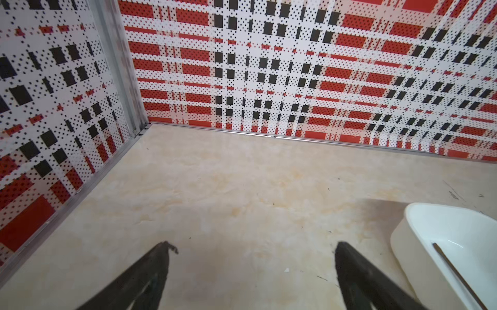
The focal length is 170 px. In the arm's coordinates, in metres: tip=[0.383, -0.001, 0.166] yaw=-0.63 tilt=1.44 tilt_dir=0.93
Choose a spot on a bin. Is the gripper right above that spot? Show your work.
Bin: at (403, 241)
Where the gripper would land: below the image
Offset right in the image ≈ 0.248 m
Offset up in the image ≈ 0.094 m
Image right, in the arm's axes = (cos(yaw), sin(yaw)) = (cos(-0.63), sin(-0.63)) = (0.808, -0.589)
Image up, in the arm's axes = (-sin(yaw), cos(yaw)) = (0.589, 0.808)
Move = offset right × image right + offset up × image up = 0.248 × (0.808, -0.589) + 0.094 × (0.589, 0.808) = (0.256, -0.070) m
Goal = tip + move = (0.383, -0.001) + (0.256, -0.070) = (0.639, -0.071) m
Length of the move = √(0.256² + (-0.070)²) = 0.265 m
Lined up (within 0.02 m)? 0.265 ≥ 0.02, so no
